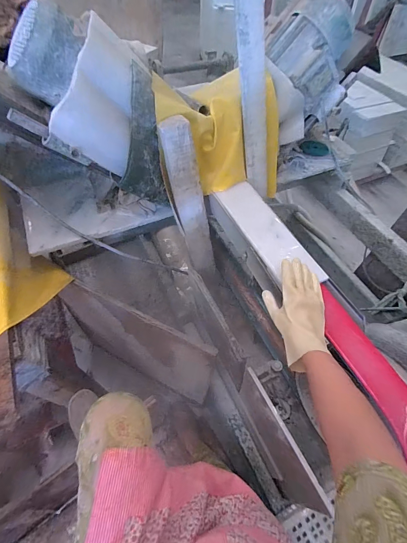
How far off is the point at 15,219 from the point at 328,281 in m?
0.816

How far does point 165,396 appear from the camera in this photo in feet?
3.812

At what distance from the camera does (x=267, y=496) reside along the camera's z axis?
86.3 cm

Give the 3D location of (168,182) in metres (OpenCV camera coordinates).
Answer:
(-0.086, -0.217, 0.692)

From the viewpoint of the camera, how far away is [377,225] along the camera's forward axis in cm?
109.9

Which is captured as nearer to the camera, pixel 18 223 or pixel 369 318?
pixel 18 223

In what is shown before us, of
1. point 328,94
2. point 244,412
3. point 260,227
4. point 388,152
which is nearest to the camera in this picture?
point 260,227

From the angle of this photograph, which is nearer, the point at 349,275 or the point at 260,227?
the point at 260,227

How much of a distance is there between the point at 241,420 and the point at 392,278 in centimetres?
92.7

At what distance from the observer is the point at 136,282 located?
1.445 meters

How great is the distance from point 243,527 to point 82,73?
2.586ft

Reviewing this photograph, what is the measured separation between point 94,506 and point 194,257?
574 millimetres

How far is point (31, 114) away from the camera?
1.697 ft

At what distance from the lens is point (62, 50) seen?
47.8cm

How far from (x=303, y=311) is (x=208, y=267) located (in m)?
0.414

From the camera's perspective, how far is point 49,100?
0.535m

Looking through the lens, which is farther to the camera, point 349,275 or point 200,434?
point 349,275

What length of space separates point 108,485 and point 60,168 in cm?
78.2

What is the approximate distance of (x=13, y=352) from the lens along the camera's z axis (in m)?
0.488

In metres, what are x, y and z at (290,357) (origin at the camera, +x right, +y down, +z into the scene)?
(0.143, 0.142, 0.467)

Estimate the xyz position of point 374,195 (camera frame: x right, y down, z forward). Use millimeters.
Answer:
(1222, -540, 2018)

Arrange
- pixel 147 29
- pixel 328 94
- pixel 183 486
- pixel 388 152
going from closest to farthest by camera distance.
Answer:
pixel 183 486 → pixel 328 94 → pixel 388 152 → pixel 147 29

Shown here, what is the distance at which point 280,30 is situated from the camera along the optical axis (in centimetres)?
69.3
